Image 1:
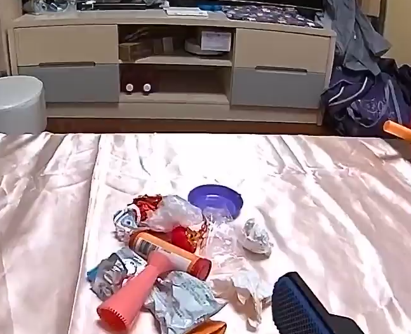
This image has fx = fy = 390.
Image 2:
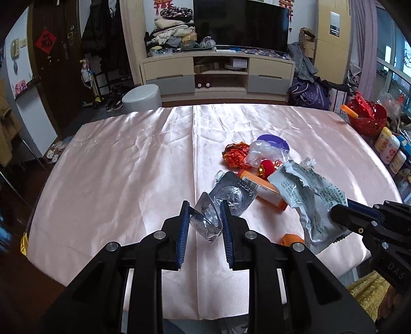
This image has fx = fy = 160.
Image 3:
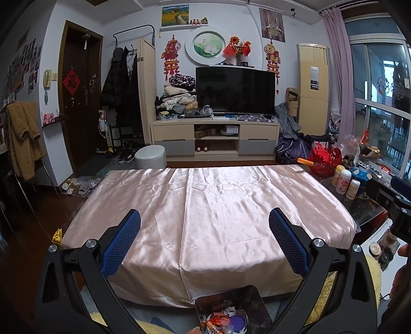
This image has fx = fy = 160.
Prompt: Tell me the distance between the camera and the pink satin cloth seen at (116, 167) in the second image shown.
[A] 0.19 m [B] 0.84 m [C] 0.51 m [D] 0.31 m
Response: D

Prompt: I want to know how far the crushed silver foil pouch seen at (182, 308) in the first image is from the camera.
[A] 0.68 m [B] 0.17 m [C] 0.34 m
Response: C

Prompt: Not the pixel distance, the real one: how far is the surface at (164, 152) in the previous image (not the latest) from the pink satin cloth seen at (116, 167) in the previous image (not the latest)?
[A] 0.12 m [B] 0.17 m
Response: A

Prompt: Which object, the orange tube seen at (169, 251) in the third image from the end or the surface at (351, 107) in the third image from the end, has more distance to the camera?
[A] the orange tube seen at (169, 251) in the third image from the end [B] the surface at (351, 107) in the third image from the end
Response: B

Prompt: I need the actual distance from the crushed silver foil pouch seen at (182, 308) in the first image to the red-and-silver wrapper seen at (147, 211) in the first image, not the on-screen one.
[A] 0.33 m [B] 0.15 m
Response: B

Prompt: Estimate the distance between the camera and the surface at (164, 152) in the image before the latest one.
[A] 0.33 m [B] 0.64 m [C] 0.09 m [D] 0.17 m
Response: A

